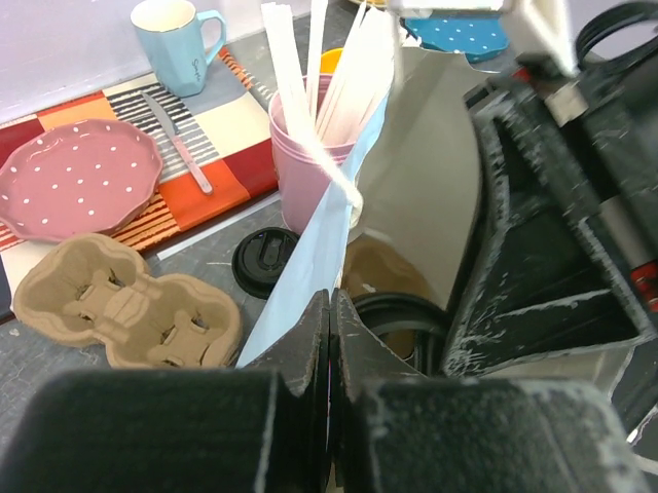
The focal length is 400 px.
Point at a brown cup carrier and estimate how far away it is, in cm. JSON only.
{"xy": [93, 293], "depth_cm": 41.7}
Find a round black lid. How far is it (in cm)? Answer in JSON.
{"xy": [261, 256], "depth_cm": 44.7}
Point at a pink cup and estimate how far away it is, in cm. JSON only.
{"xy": [302, 180], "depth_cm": 38.8}
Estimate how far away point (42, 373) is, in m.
0.387
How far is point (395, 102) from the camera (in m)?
0.219
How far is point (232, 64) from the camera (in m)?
0.630
